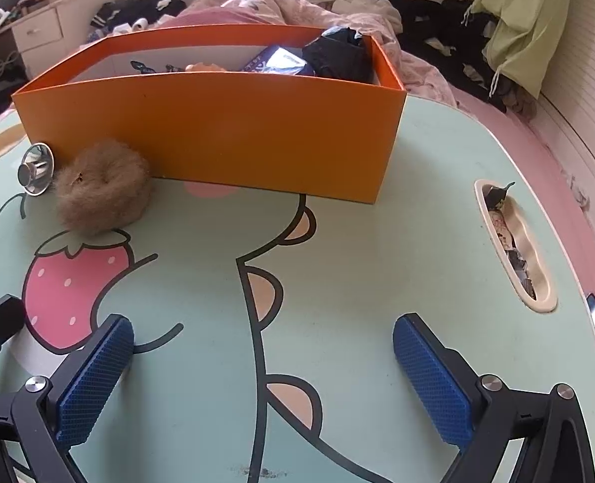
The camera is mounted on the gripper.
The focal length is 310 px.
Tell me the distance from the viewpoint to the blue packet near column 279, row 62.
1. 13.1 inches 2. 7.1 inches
2
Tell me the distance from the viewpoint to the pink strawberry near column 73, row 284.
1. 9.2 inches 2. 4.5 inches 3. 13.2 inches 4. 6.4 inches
2
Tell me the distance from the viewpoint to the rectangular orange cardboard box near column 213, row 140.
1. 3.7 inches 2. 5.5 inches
2
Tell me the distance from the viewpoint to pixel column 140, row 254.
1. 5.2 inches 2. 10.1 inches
1
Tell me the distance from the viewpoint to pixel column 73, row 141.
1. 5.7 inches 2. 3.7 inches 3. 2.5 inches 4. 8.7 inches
1
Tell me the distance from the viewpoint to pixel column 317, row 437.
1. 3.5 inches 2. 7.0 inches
1
